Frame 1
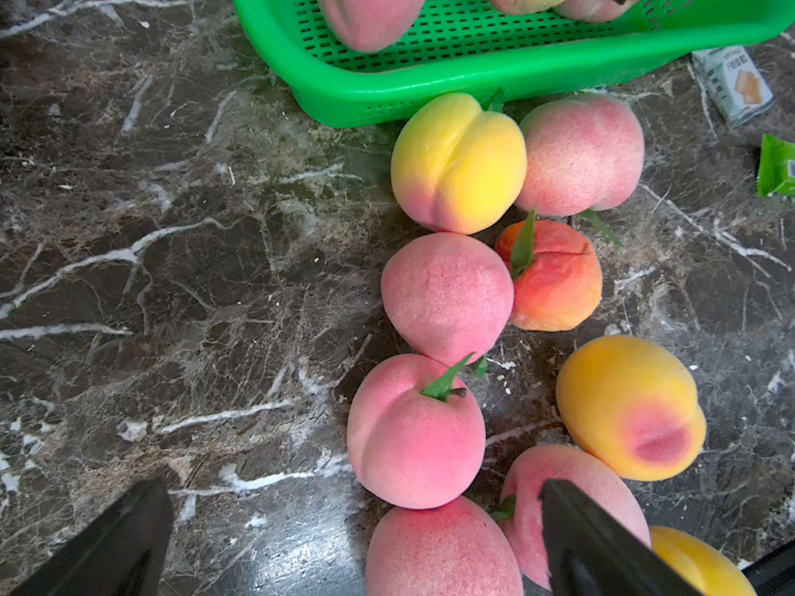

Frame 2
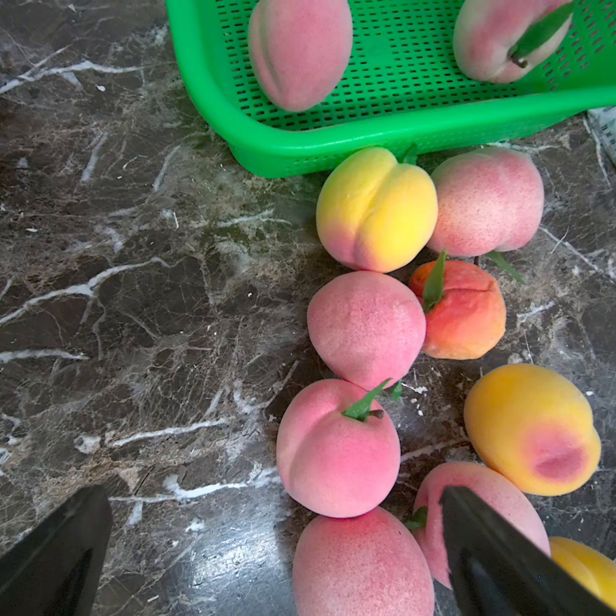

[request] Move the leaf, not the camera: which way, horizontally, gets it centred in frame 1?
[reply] Left.
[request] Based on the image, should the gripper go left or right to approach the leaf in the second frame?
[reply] Right.
